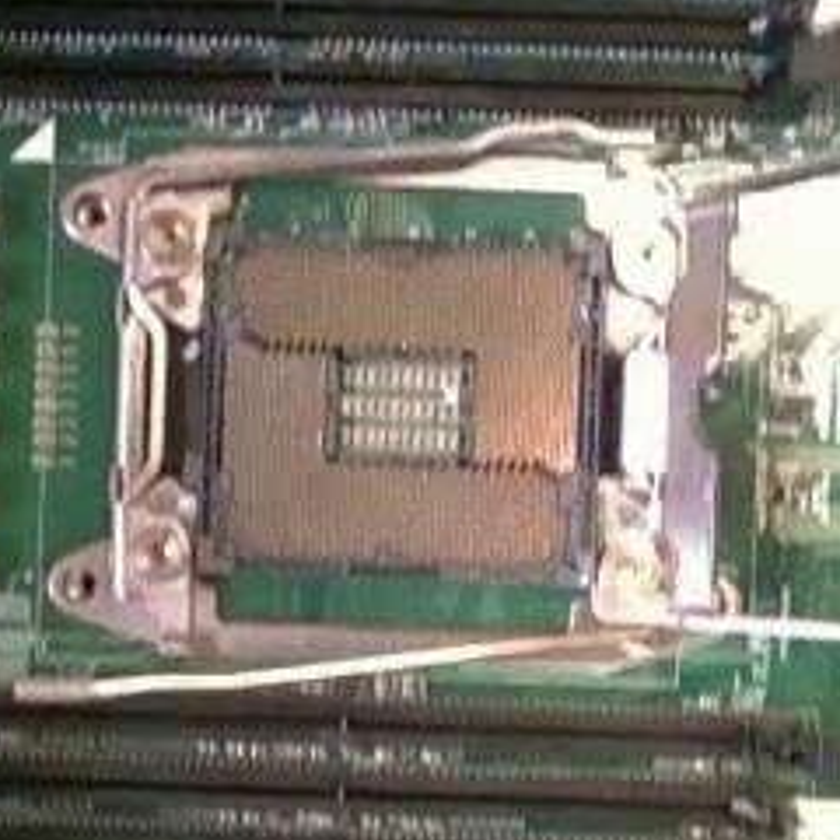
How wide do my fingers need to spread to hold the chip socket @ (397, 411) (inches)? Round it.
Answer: About 2 inches.
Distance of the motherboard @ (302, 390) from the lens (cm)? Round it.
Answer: About 20 centimeters.
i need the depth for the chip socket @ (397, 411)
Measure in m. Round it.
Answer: About 0.20 meters.
